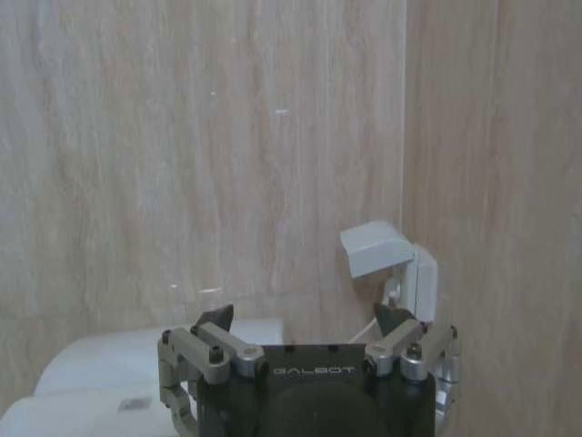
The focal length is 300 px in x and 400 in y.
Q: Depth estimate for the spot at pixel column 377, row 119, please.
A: 584mm.
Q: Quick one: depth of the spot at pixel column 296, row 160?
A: 591mm.
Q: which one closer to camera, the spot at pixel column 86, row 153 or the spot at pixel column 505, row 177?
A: The spot at pixel column 505, row 177.
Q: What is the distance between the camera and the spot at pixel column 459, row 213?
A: 417mm.
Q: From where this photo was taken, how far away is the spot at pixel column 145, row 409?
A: 379mm.
